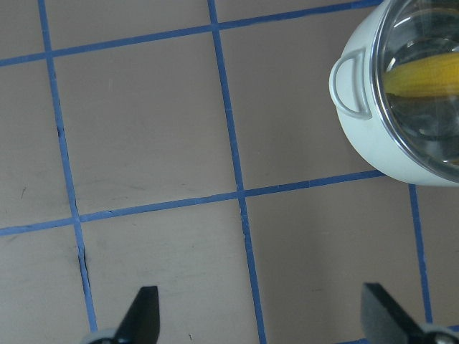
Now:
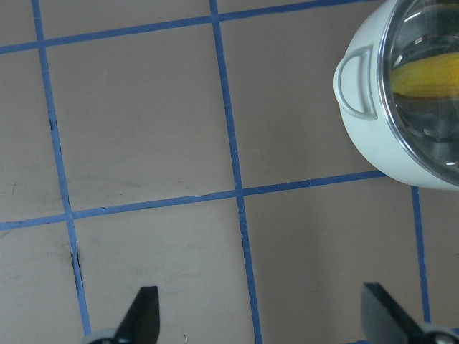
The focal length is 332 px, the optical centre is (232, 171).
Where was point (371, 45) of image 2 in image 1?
[363, 48]
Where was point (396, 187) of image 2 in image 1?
[395, 186]
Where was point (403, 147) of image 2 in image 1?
[397, 145]
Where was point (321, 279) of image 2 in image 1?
[323, 278]
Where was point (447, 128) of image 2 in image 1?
[441, 127]
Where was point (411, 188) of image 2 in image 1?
[409, 186]
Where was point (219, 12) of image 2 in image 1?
[219, 21]
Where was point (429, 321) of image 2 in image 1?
[430, 320]
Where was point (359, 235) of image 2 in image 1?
[359, 234]
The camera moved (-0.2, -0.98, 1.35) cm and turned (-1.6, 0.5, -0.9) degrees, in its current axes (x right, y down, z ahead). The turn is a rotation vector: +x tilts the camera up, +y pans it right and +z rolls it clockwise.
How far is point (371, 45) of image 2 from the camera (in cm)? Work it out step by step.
In image 1: (363, 48)
Lens distortion: small
With the camera's turn undone = (363, 48) rotated by (1.6, -0.5, 0.9) degrees = (363, 40)
Shift in x = 363 - 371 = -8 px, too small to triangulate
Depth by eye ≈ 33.1 cm
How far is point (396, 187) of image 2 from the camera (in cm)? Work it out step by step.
In image 1: (395, 186)
Lens distortion: small
With the camera's turn undone = (395, 186) rotated by (1.6, -0.5, 0.9) degrees = (391, 179)
Shift in y = 179 - 187 = -8 px, too small to triangulate
Depth by eye ≈ 45.6 cm
